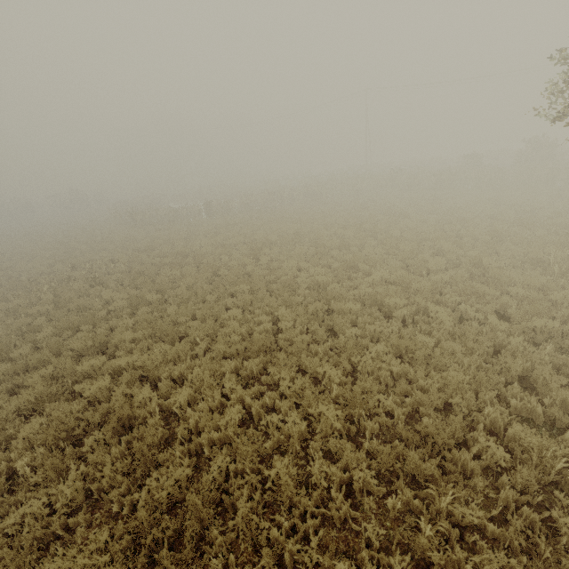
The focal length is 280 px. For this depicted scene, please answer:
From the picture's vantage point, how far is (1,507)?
16.1ft

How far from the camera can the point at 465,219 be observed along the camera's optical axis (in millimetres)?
16094

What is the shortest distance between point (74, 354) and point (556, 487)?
11.4 metres

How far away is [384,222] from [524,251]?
7.61 m

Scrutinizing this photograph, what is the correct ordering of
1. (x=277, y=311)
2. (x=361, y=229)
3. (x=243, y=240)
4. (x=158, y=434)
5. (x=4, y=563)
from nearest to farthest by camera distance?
(x=4, y=563), (x=158, y=434), (x=277, y=311), (x=361, y=229), (x=243, y=240)

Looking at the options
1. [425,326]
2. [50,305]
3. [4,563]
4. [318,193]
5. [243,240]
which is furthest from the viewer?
[318,193]

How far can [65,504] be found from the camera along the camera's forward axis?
4.75 meters

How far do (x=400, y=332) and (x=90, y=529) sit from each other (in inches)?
289

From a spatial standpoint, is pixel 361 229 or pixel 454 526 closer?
pixel 454 526

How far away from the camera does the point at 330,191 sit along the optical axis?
30.5m

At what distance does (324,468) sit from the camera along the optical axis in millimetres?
4492

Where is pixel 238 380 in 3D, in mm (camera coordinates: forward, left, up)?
(6781, 1091, -2299)

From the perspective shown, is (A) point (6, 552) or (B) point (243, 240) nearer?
(A) point (6, 552)

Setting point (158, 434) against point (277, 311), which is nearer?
point (158, 434)

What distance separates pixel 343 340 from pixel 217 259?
980 cm

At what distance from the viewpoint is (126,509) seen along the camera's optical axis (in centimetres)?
460

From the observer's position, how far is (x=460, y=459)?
4.56 meters

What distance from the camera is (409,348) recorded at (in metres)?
6.77

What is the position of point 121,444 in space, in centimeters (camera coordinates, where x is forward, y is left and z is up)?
(538, 308, -302)

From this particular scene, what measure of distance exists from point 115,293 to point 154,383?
6909 millimetres

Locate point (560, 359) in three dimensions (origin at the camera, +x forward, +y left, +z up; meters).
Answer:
(6.09, -5.91, -1.61)
